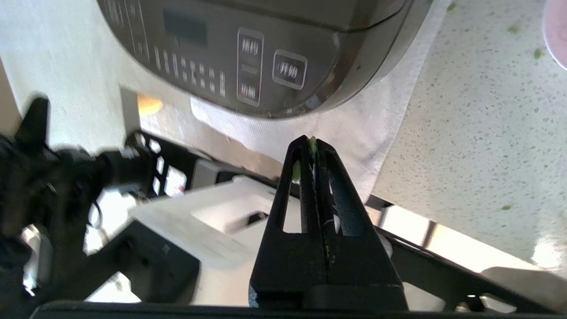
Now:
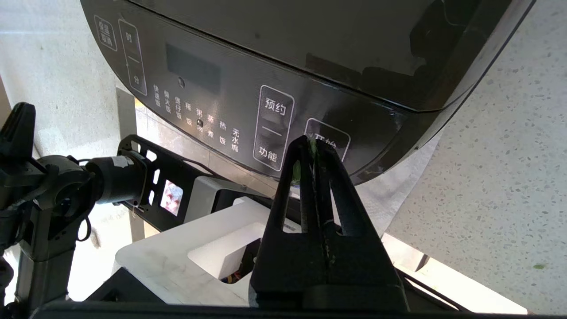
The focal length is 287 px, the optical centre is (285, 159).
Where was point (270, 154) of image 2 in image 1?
[249, 93]
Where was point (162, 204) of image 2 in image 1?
[167, 191]
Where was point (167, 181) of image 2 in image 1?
[170, 167]
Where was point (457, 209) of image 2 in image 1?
[431, 163]
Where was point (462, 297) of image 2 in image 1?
[445, 249]
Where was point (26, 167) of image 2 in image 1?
[44, 154]
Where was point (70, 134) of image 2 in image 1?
[78, 136]
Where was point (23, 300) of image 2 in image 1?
[43, 284]
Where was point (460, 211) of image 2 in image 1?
[434, 164]
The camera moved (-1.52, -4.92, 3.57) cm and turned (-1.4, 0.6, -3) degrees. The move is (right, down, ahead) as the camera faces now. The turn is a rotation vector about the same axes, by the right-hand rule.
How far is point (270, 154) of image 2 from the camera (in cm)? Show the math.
Same point in image 1: (249, 93)
Lens distortion: small
Corrected for the turn = (249, 93) rotated by (1.4, -0.6, 3) degrees = (249, 84)
Disparity in y = 84 − 154 = -70 px
Pixels from centre = 84 − 159 = -75 px
Depth = (focal length × move down − pixels from centre × move ahead) ÷ disparity = (287 × (-4.92) − (-75) × 3.57) ÷ (-70) = (-1412.04 − (-267.75)) ÷ (-70) = -1144.29 ÷ (-70) = 16.3 cm
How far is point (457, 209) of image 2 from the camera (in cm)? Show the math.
Same point in image 1: (431, 163)
Lens distortion: small
Corrected for the turn = (431, 163) rotated by (1.4, -0.6, 3) degrees = (427, 164)
Disparity in y = 164 − 209 = -45 px
Pixels from centre = 164 − 159 = 5 px
Depth = (focal length × move down − pixels from centre × move ahead) ÷ disparity = (287 × (-4.92) − 5 × 3.57) ÷ (-45) = (-1412.04 − 17.85) ÷ (-45) = -1429.89 ÷ (-45) = 31.8 cm
